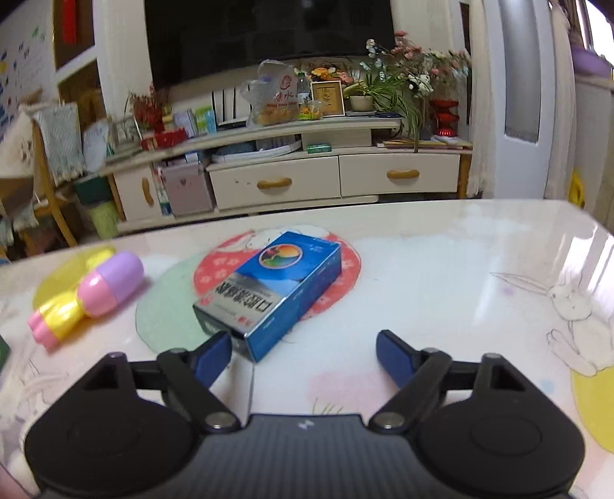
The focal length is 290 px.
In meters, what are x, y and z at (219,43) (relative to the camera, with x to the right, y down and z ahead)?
(-0.405, -1.061, 0.987)

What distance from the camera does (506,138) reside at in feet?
2.881

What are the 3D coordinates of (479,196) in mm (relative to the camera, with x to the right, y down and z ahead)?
(798, -336, 1111)

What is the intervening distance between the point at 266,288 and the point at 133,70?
1.648 m

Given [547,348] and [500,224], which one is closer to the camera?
[547,348]

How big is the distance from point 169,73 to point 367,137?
1.020 meters

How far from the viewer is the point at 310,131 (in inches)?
40.65

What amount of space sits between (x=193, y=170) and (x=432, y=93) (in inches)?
45.30

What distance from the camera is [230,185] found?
1.128 m

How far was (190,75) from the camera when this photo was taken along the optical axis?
1.070 meters

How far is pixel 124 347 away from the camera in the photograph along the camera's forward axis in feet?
0.558

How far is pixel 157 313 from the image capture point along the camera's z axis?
0.197m

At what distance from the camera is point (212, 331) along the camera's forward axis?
0.153 metres

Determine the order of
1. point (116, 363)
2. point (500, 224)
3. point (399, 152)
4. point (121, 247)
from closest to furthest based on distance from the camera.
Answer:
point (116, 363) → point (500, 224) → point (121, 247) → point (399, 152)

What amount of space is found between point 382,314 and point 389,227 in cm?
11.6

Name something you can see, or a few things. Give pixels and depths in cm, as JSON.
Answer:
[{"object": "blue carton", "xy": [268, 291], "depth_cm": 15.6}, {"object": "toy", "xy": [88, 295], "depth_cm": 18.0}]

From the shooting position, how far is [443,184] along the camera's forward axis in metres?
1.114

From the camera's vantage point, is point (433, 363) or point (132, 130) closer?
point (433, 363)
